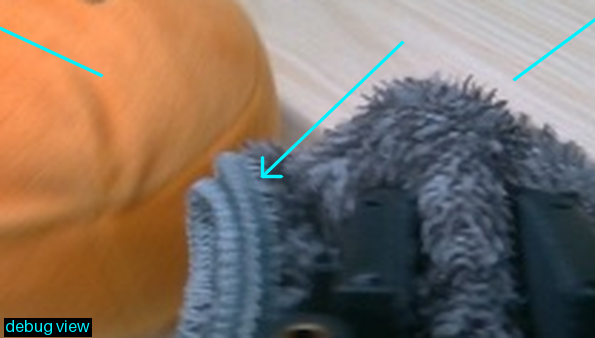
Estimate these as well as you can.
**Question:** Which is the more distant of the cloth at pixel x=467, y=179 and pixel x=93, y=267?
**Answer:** pixel x=93, y=267

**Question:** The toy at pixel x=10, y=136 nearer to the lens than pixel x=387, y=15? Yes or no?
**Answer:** yes

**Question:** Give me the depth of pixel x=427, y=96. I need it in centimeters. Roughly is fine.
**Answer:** about 13 cm

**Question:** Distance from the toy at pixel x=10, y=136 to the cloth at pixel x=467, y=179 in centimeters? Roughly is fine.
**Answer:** about 9 cm

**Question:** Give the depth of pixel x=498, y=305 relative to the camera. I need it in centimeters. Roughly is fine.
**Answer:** about 8 cm

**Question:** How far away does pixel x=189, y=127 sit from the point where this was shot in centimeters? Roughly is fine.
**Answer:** about 14 cm

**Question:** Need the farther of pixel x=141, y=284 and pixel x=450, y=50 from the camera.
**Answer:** pixel x=450, y=50

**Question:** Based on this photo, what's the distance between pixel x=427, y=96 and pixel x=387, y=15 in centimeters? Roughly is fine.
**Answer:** about 17 cm

